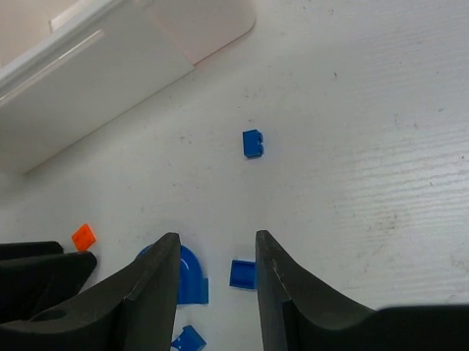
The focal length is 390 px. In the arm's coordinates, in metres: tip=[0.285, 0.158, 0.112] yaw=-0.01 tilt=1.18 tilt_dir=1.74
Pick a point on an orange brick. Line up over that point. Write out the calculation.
Orange brick: at (84, 238)
Where the gripper would land: (284, 258)
Offset right in the picture ≈ -0.152 m
Offset up in the picture ≈ 0.021 m
Picture right, in the arm's axes = (cos(yaw), sin(yaw)) = (cos(-0.01), sin(-0.01)) = (1.000, -0.010)
Picture up, in the arm's axes = (-sin(yaw), cos(yaw)) = (0.010, 1.000)
Move = offset right × picture right + offset up × picture up = -0.152 × (1.000, -0.010) + 0.021 × (0.010, 1.000) = (-0.152, 0.023) m
New position = tip + move = (0.285, 0.158) + (-0.152, 0.023) = (0.133, 0.181) m
Distance to move = √((-0.152)² + 0.023²) = 0.154 m
Already lined up (within 0.02 m)? 0.154 ≥ 0.02, so no
